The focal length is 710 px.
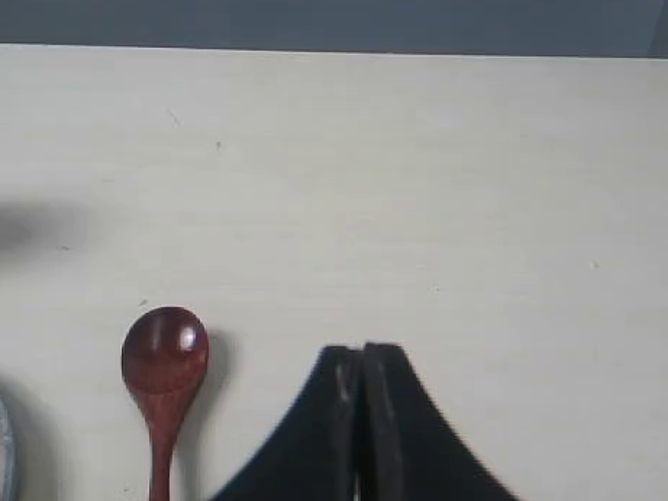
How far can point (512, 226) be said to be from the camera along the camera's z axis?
44.8 centimetres

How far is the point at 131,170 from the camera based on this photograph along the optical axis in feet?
1.615

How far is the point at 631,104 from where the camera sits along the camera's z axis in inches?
22.86

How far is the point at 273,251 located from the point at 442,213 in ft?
0.373

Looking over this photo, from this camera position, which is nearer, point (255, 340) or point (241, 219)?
point (255, 340)

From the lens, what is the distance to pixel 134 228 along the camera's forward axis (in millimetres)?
441

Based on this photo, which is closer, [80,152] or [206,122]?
[80,152]

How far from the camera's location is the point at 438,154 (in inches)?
20.29

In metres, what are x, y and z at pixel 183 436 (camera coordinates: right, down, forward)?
(-0.066, 0.081, 0.323)

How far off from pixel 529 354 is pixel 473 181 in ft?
0.524

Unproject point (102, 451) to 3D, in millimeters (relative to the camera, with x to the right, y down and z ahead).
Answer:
(-98, 85, 318)

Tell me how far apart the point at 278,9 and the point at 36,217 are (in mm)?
513

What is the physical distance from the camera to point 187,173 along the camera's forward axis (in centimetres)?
49.0

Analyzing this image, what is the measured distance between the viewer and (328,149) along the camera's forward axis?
0.517 meters

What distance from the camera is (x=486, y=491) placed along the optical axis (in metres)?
0.076

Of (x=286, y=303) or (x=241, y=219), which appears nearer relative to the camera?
(x=286, y=303)

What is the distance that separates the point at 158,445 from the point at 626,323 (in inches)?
9.61

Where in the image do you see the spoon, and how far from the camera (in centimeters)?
(164, 393), 32.7 centimeters
